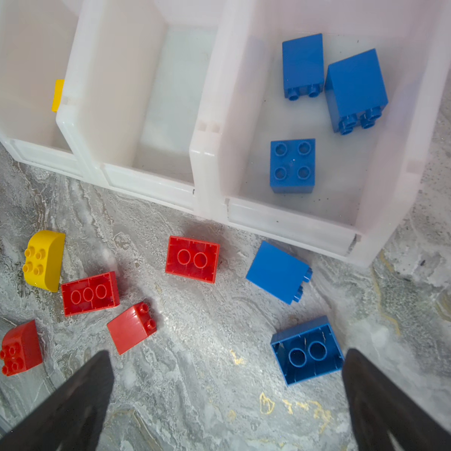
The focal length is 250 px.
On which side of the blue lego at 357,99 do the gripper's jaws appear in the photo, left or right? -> Left
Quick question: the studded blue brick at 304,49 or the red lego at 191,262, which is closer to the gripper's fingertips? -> The red lego
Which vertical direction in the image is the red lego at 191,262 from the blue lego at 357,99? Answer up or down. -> Down
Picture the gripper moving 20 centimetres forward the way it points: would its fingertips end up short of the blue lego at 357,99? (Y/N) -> N
